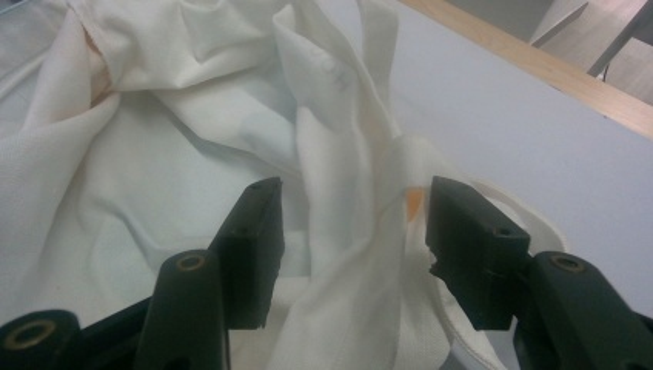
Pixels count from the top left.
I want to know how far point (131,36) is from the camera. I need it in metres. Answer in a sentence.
From where the picture was taken, point (131,36) is about 0.198 m away.
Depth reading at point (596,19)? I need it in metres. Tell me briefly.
The photo places point (596,19) at a depth of 1.894 m.
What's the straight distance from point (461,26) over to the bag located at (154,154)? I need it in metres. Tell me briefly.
Straight-line distance, point (461,26) to the bag located at (154,154): 0.391 m.
